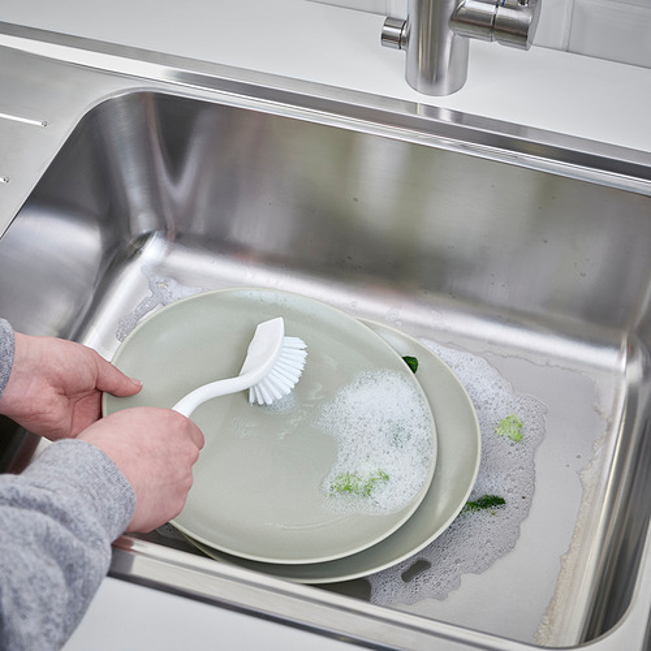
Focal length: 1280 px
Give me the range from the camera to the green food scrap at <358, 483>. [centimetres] 92.2 cm
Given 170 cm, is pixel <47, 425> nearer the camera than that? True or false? True
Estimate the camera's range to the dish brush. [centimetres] 94.0 cm
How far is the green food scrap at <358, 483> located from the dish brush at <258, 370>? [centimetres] 11.1 cm
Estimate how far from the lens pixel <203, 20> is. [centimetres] 107.1 cm
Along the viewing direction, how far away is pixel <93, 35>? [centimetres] 105.7 cm
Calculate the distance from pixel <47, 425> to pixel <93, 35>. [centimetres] 35.2 cm
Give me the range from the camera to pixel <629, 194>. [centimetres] 94.8 cm
